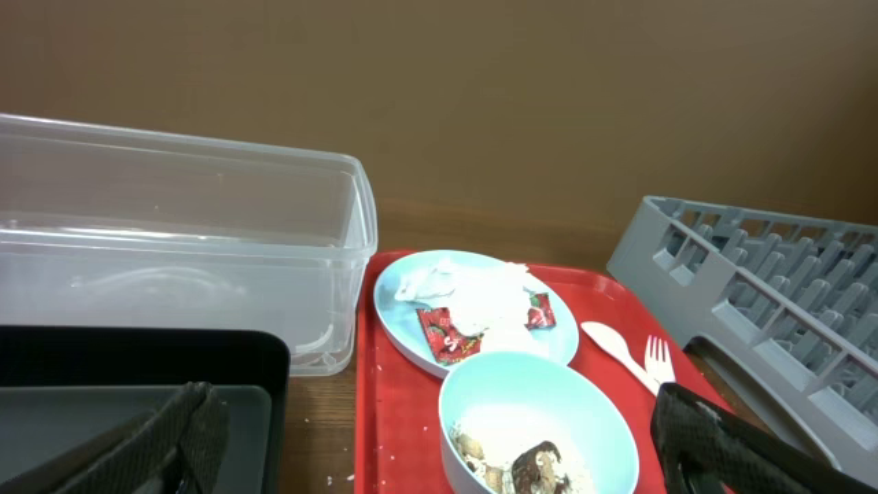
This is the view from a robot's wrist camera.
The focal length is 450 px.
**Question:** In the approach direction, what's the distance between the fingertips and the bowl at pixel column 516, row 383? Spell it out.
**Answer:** Seventeen centimetres.

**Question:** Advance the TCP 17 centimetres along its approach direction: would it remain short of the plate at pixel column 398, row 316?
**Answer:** Yes.

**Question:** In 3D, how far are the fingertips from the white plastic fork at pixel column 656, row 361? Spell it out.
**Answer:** Thirty-seven centimetres.

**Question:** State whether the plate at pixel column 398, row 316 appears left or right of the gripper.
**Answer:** Left.

